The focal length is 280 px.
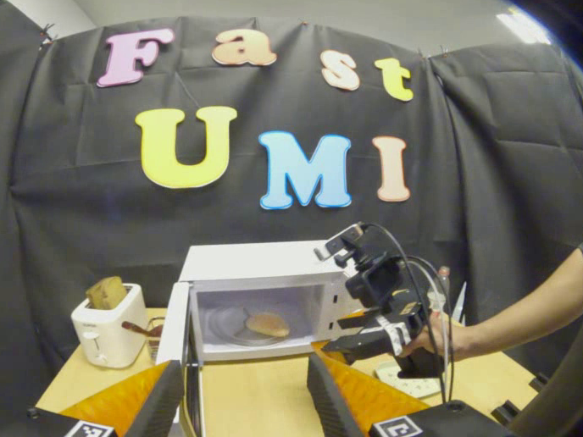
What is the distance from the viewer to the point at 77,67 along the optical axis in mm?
637

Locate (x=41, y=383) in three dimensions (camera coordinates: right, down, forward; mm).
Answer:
(-918, 693, 486)

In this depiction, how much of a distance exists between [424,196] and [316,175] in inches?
21.99

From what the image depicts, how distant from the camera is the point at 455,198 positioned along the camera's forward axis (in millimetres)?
1156

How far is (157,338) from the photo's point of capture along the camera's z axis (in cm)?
52.1

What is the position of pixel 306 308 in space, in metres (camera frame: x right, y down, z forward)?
(0.048, 0.282, 0.714)

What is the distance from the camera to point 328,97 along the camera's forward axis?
3.205 ft

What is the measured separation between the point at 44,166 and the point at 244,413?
1043mm

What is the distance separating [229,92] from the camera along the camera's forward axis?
0.867 metres

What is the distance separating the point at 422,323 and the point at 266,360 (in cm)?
45.6

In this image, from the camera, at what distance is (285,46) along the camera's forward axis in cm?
89.8

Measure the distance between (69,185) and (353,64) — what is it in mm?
1258

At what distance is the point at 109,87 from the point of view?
707 millimetres

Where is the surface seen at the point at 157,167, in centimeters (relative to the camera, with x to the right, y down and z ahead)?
(-43.2, -20.4, 80.0)

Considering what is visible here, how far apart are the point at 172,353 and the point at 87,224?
0.723 meters

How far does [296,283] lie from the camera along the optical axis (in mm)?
549

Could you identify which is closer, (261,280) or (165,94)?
(261,280)

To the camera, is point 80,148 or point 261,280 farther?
point 80,148

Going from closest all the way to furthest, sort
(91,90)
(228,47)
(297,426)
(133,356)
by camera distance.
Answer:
1. (297,426)
2. (133,356)
3. (91,90)
4. (228,47)

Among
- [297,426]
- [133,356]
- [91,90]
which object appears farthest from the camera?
[91,90]

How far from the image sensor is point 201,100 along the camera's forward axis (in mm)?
838

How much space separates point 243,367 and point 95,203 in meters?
0.743
